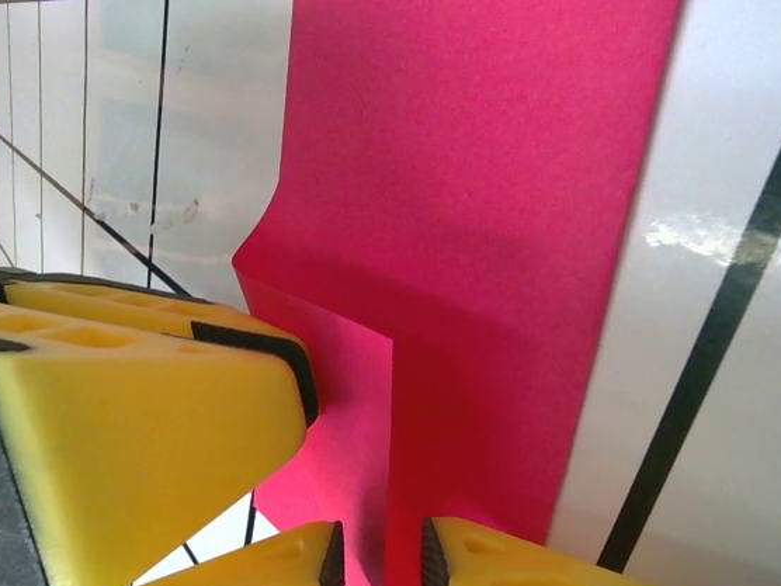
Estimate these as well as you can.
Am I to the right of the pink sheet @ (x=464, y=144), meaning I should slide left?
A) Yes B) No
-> B
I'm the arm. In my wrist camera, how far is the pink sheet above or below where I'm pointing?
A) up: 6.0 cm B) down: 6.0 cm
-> A
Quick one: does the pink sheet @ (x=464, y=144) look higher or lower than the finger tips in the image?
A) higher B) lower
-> A
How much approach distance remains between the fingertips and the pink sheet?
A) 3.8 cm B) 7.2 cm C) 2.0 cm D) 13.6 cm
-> A
